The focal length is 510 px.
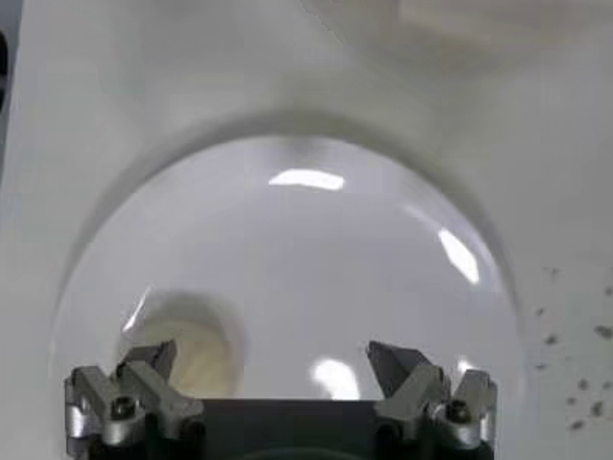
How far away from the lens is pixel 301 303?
0.357 metres

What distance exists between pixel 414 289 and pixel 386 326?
3.3 centimetres

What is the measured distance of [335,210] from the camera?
1.163 ft

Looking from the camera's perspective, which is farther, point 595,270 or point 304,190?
point 595,270

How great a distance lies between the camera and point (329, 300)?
14.16 inches

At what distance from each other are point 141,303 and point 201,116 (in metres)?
0.137

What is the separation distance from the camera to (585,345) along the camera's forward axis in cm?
39.1

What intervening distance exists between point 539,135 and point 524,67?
51 millimetres

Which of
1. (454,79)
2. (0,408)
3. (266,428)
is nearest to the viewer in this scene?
(266,428)

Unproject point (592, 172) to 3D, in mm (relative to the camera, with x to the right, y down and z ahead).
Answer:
(208, -42, 395)

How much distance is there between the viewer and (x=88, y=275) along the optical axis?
0.320m

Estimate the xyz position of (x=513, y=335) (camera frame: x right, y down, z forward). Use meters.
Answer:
(0.142, 0.074, 0.369)

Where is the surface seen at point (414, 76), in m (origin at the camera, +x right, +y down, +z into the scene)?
(0.077, -0.111, 0.376)

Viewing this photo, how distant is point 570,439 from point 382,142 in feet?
0.838

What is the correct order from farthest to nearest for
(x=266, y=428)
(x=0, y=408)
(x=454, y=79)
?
(x=454, y=79) → (x=0, y=408) → (x=266, y=428)

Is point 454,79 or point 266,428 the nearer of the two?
point 266,428

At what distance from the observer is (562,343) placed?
0.389m

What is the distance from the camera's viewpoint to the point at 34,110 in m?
0.335

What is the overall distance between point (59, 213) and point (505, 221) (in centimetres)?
31.9

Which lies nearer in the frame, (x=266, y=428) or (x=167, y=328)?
(x=266, y=428)

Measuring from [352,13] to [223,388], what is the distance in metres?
0.282

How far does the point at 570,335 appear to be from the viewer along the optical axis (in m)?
0.390

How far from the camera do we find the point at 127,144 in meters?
0.344
